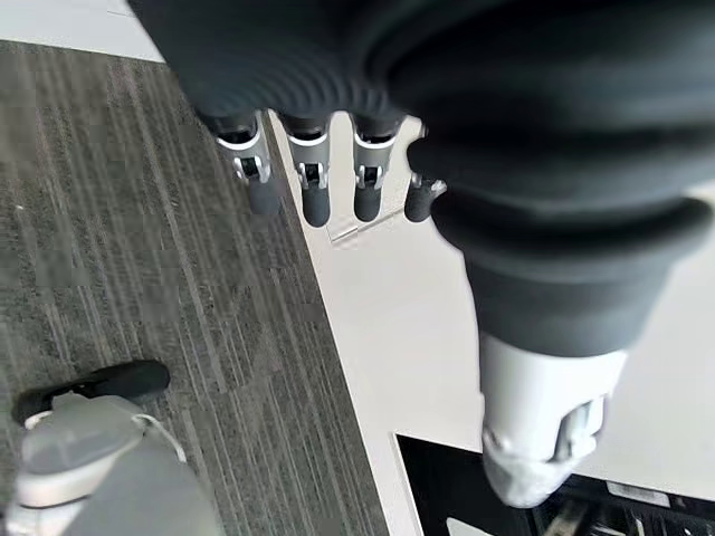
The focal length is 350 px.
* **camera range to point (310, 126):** 120 mm
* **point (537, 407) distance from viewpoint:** 58 mm
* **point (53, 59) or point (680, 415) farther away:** point (53, 59)
